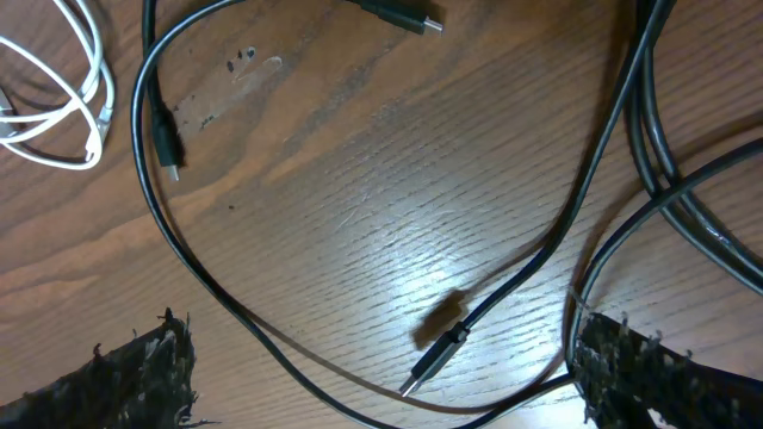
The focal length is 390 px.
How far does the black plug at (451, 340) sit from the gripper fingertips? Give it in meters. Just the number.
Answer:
0.094
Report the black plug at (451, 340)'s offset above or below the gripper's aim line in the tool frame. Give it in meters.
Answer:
down by 0.057
